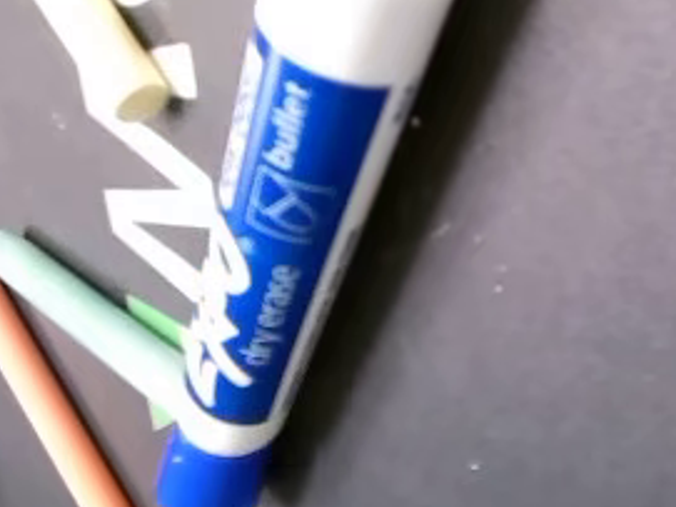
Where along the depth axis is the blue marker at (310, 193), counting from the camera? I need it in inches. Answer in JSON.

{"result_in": 3.7}

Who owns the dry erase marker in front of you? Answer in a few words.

Can't tell from the photo.

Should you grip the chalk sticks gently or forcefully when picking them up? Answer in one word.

Gently

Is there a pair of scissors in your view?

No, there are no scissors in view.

